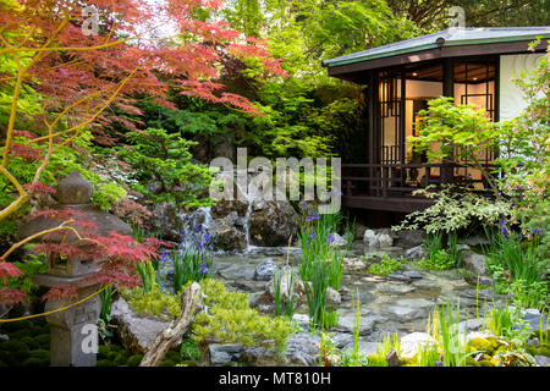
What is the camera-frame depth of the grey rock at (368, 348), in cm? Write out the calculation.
Edge pixels: (359, 348), (376, 348)
Physical size across the line of sight ≈ 13.7 cm
Size in pixels = 376 − 359 = 17 px
Focal length ≈ 430 px
Depth = focal length × physical size ÷ size in pixels = 430 × 13.7 ÷ 17 = 346.5 cm
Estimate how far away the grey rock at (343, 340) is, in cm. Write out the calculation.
Edge pixels: (332, 338), (352, 338)
Physical size across the line of sight ≈ 17.5 cm
Size in pixels = 352 − 332 = 20 px
Depth = focal length × physical size ÷ size in pixels = 430 × 17.5 ÷ 20 = 376.2 cm
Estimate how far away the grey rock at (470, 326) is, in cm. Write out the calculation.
Edge pixels: (458, 326), (485, 324)
Physical size across the line of sight ≈ 24.7 cm
Size in pixels = √((485 − 458)² + (326 − 324)²) = 27 px
Depth = focal length × physical size ÷ size in pixels = 430 × 24.7 ÷ 27 = 393.4 cm
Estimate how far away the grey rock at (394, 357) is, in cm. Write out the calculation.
Edge pixels: (392, 348), (392, 366)
Physical size across the line of sight ≈ 12.3 cm
Size in pixels = 366 − 348 = 18 px
Depth = focal length × physical size ÷ size in pixels = 430 × 12.3 ÷ 18 = 293.8 cm
